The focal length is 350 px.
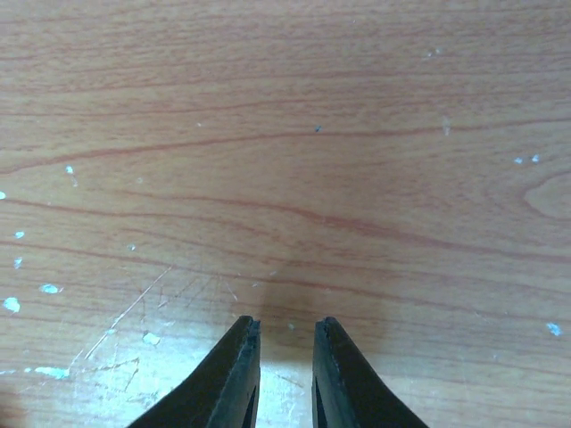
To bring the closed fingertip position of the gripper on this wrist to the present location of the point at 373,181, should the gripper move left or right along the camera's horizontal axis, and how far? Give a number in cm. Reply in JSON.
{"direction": "right", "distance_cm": 2.3}

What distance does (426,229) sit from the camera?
0.317 feet

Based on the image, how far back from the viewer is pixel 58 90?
3.90 inches

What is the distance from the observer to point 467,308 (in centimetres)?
9.8

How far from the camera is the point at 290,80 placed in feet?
0.31

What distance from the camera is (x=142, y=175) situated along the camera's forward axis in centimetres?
10.0

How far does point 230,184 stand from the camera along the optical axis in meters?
0.10

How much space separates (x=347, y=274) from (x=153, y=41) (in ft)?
0.28

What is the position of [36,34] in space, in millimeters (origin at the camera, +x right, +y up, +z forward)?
(-70, 50, 98)

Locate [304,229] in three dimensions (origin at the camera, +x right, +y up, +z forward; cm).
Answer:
(0.5, -0.5, 9.9)

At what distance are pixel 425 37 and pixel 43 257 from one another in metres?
0.13

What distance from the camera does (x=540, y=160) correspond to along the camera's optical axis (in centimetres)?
9.3

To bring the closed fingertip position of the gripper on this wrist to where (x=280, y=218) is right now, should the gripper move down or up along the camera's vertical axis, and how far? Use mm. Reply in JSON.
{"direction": "up", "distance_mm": 31}

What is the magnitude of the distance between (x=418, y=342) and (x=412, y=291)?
1.6 centimetres

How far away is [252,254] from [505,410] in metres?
0.09

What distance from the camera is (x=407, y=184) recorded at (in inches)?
3.76

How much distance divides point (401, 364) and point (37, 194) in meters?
0.12

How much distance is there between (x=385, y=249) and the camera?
9.8 centimetres

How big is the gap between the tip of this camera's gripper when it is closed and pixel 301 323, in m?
0.007

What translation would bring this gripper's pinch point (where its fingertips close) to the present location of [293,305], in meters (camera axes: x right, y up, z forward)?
(0.001, 0.006, 0.006)

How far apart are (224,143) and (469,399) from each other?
0.10 metres

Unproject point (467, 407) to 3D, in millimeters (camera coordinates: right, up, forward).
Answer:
(53, -57, 101)
